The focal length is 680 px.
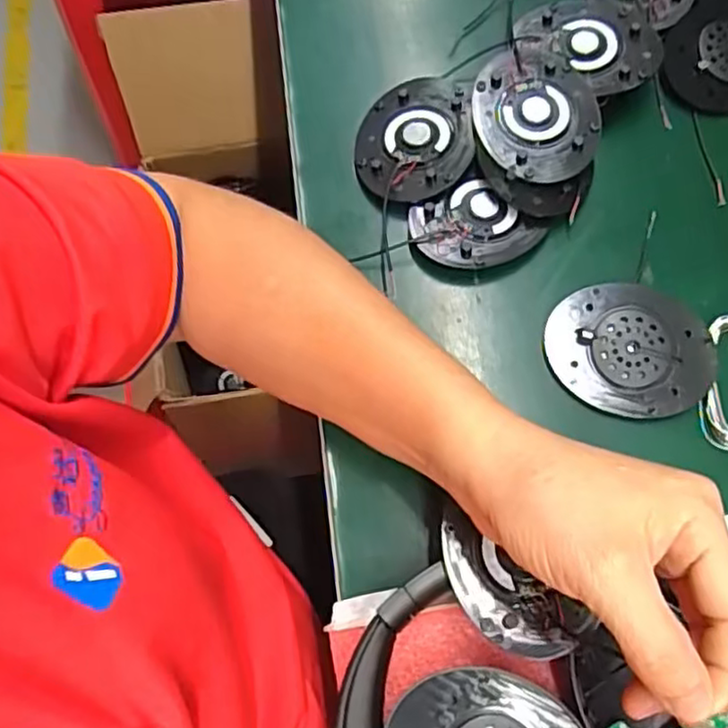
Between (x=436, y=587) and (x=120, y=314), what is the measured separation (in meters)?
0.175

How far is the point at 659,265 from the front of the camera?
360mm

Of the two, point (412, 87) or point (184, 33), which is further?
point (184, 33)

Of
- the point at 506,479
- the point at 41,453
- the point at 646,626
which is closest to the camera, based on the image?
the point at 646,626

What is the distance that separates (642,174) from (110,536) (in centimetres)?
31.9

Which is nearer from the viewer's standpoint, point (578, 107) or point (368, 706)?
point (368, 706)

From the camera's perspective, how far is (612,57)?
1.238 feet

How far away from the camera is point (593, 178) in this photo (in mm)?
363

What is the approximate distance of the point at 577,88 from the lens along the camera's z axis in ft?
1.233

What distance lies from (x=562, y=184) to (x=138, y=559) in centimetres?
27.7

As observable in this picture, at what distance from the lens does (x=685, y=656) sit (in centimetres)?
20.0

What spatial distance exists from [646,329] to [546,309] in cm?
5.3

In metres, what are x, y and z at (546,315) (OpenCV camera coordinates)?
(0.098, -0.026, 0.351)

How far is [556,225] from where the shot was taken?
364mm

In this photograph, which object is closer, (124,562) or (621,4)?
(124,562)

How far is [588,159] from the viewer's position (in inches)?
14.29

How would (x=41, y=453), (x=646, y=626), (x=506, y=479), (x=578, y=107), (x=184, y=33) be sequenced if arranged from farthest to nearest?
(x=184, y=33), (x=578, y=107), (x=41, y=453), (x=506, y=479), (x=646, y=626)

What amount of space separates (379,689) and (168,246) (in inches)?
8.36

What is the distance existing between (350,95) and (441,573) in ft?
0.919

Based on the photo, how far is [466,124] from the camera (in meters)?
0.384

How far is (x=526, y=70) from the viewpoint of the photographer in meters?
0.379

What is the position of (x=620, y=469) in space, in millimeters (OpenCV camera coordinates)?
(90, 37, 227)

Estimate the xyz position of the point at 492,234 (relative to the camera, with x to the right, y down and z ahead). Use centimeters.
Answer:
(7.1, -7.0, 36.3)
